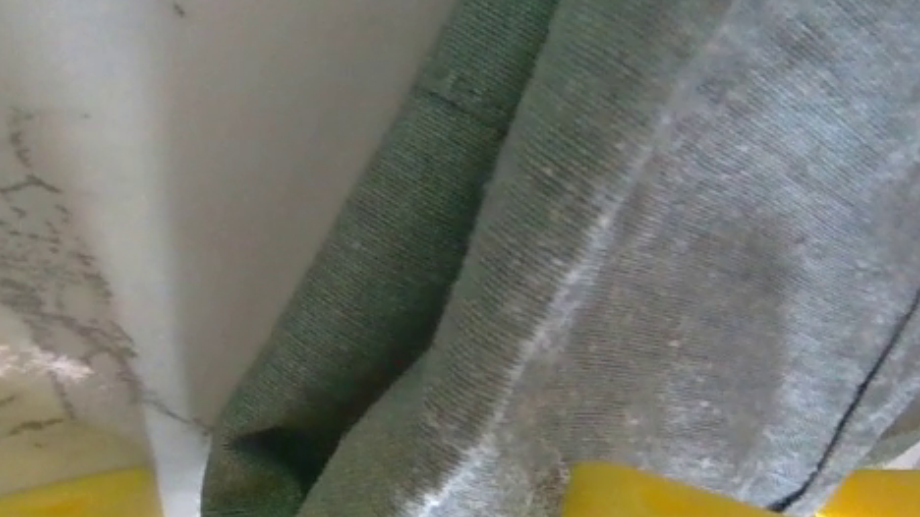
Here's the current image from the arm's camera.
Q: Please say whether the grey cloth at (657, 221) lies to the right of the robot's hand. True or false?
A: True.
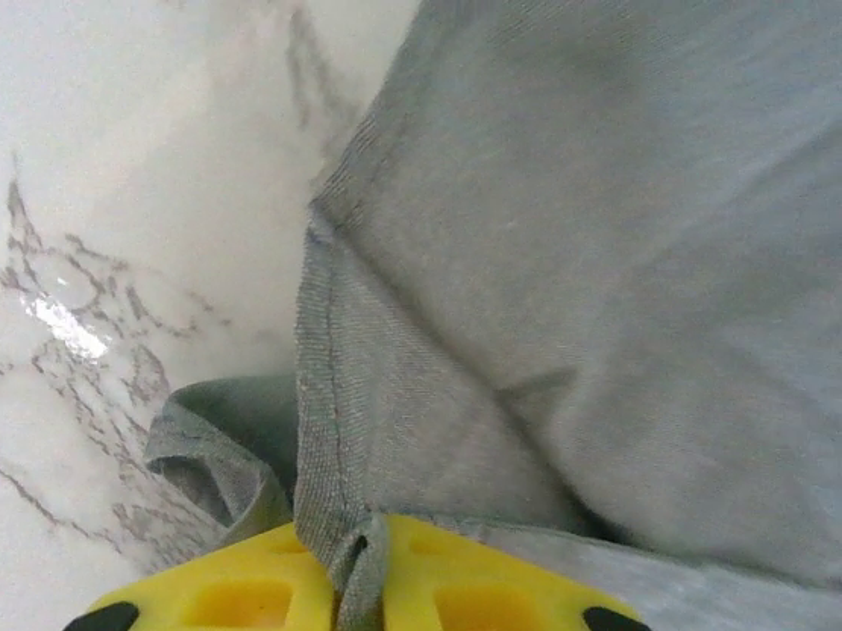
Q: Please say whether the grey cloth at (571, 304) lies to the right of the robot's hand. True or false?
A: True.
